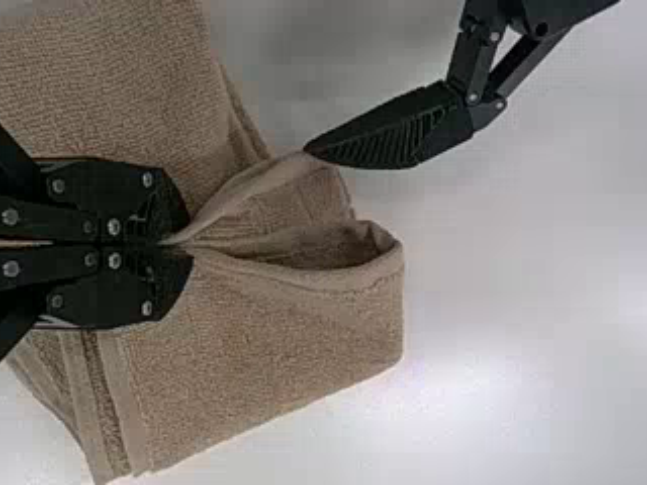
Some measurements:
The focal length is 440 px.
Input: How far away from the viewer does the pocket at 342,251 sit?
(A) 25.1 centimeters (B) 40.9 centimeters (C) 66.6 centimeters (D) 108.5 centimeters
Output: A
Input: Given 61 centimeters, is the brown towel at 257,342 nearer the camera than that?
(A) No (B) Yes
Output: B
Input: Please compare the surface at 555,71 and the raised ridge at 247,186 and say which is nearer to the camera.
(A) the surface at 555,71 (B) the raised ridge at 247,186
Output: B
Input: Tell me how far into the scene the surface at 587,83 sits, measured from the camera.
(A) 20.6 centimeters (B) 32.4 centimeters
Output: B
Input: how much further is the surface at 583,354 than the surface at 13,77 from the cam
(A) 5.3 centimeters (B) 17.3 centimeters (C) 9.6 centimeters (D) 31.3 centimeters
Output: B
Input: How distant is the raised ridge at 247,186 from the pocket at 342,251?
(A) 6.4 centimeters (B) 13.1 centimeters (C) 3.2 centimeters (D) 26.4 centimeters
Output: A
